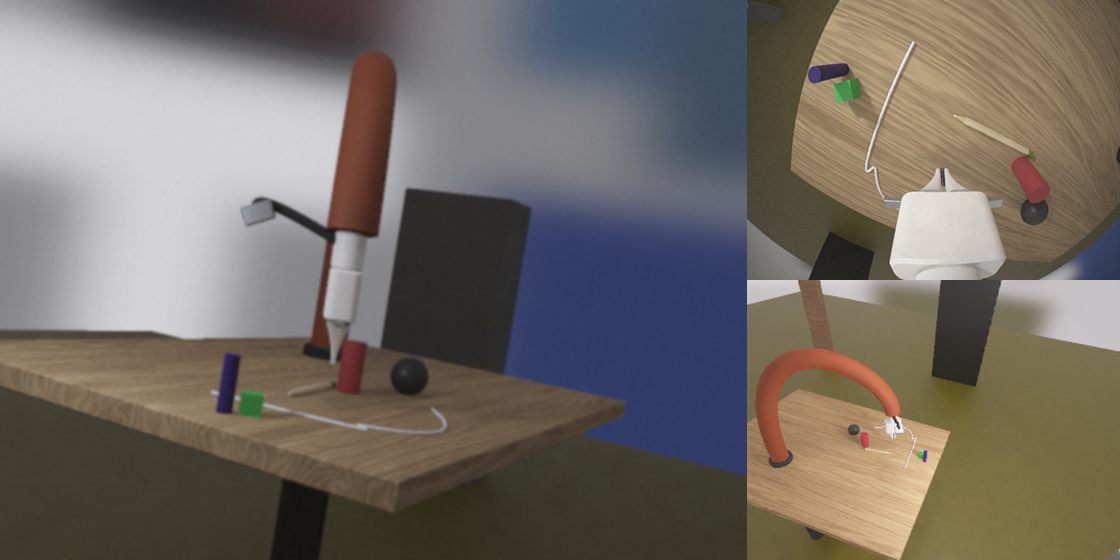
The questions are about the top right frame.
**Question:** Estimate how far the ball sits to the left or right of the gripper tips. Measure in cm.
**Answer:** right: 16.6 cm

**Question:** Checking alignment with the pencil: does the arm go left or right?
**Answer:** right

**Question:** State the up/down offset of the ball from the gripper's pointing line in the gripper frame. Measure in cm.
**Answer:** down: 10.6 cm

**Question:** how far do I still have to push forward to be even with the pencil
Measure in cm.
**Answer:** 4.4 cm

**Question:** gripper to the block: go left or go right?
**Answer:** left

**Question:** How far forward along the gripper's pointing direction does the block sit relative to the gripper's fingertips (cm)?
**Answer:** 2.9 cm

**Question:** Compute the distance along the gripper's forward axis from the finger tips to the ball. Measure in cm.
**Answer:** 0.9 cm

